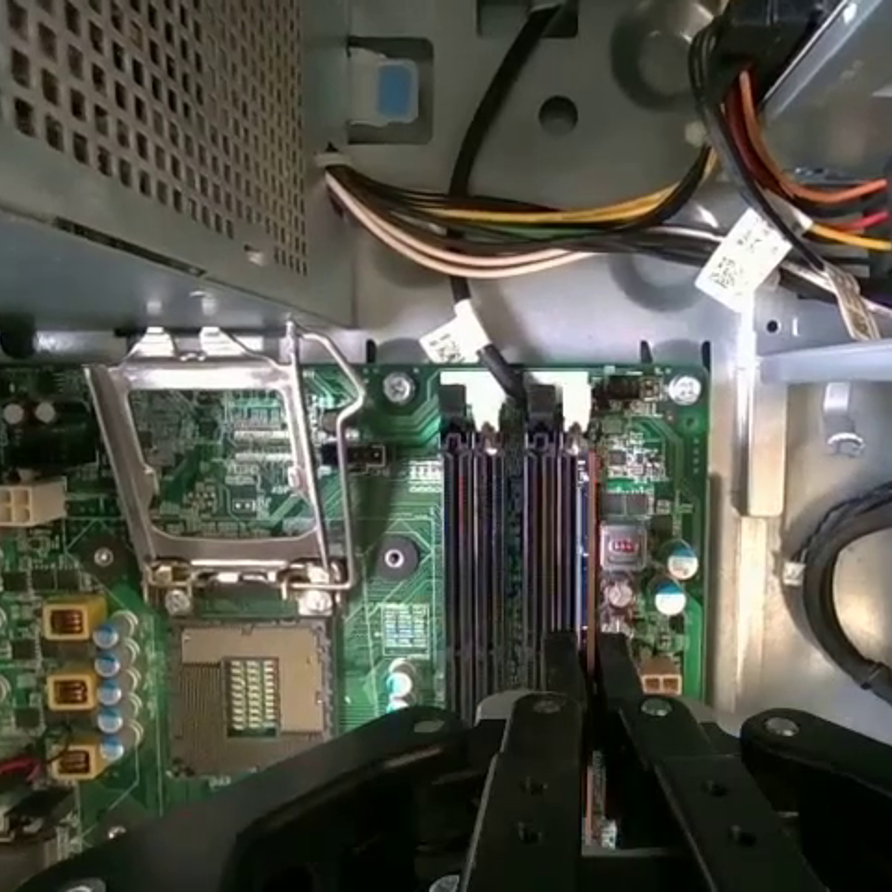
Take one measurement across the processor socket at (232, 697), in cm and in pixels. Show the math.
True size ≈ 4.1 cm
Edges: (171, 697), (329, 697)
Size in the image = 329 - 171 = 158 px
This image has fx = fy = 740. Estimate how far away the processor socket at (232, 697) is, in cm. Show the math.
Distance from the camera = focal length × true size / size in the image = 740 × 4.1 / 158 = 19.2 cm
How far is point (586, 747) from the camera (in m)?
0.118
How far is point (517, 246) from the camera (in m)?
0.182
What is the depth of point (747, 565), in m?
0.202
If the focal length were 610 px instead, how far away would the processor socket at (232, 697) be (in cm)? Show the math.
Distance from the camera = focal length × true size / size in the image = 610 × 4.1 / 158 = 15.8 cm
